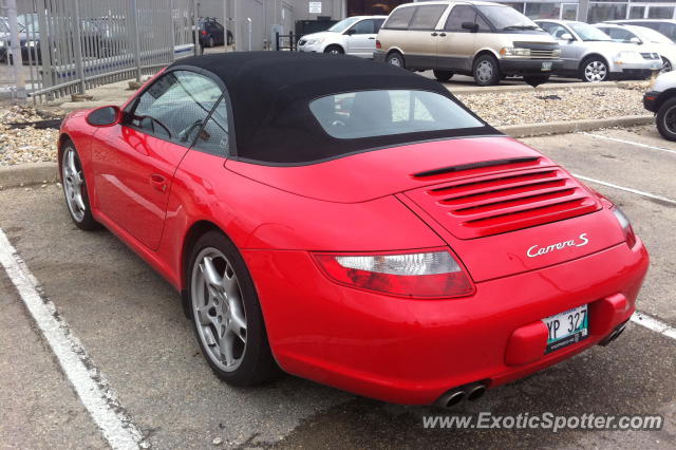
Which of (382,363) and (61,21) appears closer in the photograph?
(382,363)

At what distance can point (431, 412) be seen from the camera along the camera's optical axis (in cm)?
275

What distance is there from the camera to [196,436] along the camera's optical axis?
2549 mm

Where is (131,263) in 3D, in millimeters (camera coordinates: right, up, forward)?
(-1364, -255, 4250)

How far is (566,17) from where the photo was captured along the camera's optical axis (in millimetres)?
28453

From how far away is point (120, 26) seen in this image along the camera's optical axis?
1149 centimetres

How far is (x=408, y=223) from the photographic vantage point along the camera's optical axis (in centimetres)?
234

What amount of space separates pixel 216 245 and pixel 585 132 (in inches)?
335

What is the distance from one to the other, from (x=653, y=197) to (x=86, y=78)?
8446mm

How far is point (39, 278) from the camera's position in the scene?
13.1ft

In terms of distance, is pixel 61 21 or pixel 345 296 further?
pixel 61 21

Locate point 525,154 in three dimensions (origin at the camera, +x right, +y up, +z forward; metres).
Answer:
(0.86, 0.32, 2.96)

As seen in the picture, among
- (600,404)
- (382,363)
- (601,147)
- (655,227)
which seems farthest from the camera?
(601,147)

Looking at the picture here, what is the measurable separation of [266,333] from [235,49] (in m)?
19.3

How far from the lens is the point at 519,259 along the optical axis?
7.67 feet

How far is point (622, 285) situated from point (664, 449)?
2.17 feet

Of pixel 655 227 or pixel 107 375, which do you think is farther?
pixel 655 227

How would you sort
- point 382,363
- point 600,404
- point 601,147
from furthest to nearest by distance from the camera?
point 601,147
point 600,404
point 382,363

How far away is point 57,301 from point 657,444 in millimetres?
3118

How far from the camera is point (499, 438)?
2594 mm

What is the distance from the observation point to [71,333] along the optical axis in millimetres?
3326

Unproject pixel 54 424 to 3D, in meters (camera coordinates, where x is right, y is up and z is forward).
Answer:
(-1.15, -0.80, 2.60)

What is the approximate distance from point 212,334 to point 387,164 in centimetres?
114
